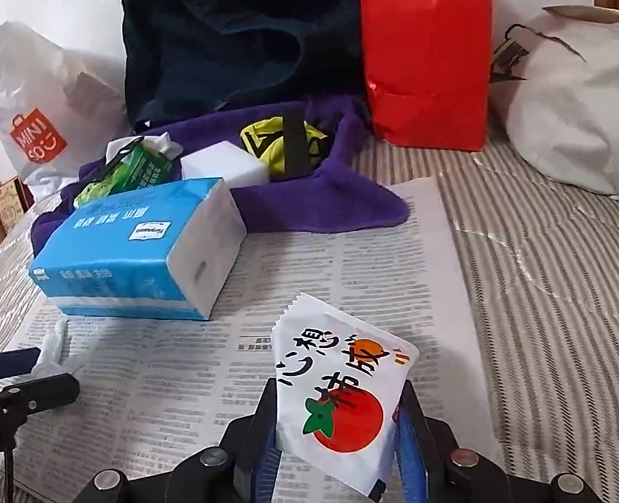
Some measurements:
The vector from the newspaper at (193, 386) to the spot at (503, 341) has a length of 0.169 m.
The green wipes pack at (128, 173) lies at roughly 0.337 m from the camera.
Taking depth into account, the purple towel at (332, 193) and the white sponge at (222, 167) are 0.104 m apart.
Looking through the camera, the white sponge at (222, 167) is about 0.289 m away.
